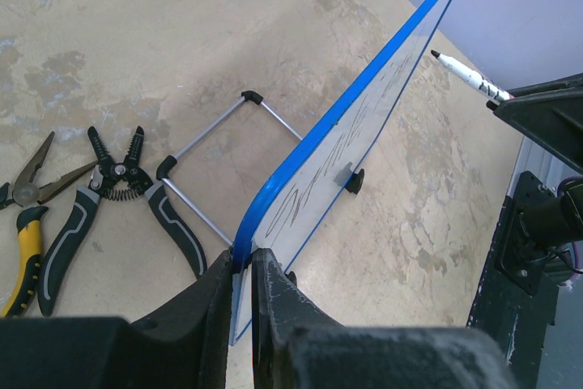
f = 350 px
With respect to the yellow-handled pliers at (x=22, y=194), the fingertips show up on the right side of the frame.
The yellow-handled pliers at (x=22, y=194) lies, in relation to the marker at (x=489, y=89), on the left side of it in the image.
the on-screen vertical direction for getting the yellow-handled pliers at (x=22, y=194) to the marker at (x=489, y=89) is up
